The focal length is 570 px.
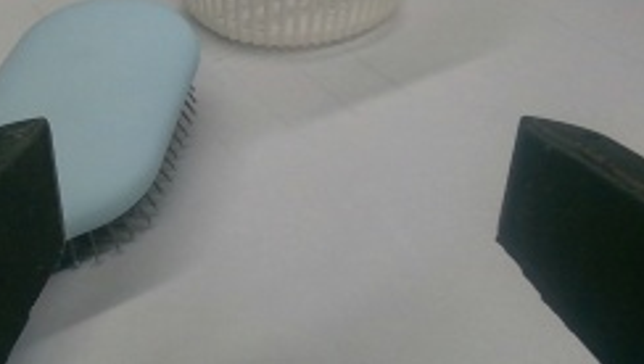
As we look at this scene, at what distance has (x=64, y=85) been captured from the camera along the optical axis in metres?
0.19

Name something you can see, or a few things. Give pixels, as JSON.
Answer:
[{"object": "bristles", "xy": [149, 193]}]

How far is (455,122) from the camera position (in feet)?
0.86

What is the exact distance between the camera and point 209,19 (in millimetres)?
285

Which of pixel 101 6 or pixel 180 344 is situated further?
pixel 101 6

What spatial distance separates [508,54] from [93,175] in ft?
0.74

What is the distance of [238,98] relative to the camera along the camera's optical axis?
0.852 feet

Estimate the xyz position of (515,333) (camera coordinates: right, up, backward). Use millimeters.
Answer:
(60, -48, -188)

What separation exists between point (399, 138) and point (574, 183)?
0.16 m

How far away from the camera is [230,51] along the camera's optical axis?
11.25 inches

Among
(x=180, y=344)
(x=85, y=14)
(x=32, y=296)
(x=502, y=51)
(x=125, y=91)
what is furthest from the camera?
(x=502, y=51)

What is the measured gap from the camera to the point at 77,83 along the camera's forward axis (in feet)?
0.62

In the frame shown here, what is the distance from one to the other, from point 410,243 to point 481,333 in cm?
3.9

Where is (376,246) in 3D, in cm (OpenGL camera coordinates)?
(1.8, -2.3, -20.7)

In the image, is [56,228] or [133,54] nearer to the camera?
[56,228]

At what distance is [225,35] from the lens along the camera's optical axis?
0.948 feet

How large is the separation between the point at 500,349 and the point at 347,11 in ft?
0.58

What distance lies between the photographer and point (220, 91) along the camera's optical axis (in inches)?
10.33
